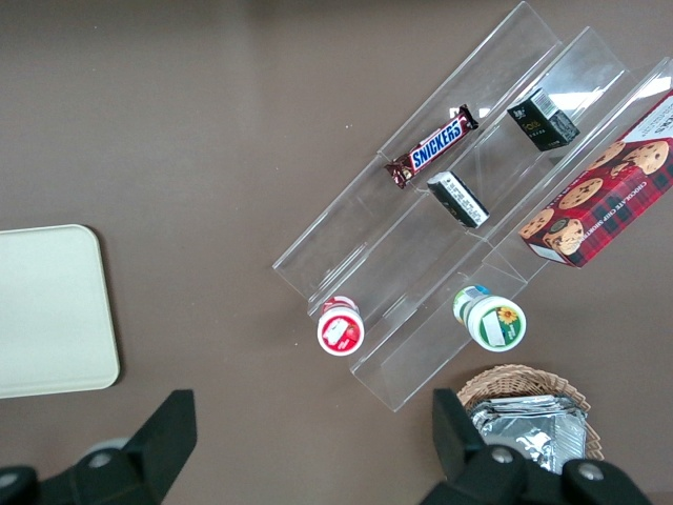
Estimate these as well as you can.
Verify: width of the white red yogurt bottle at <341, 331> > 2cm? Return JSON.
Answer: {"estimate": true}
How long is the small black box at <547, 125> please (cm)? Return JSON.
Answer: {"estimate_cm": 7.1}
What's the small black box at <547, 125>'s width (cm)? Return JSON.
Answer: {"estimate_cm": 4.4}
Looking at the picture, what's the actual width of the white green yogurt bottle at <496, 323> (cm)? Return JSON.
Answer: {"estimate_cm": 4.7}
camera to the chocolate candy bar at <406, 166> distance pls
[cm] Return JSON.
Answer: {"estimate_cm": 51.9}
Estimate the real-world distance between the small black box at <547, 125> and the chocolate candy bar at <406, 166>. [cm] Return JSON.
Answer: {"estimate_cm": 16.0}
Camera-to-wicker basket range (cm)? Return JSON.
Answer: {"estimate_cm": 62.6}
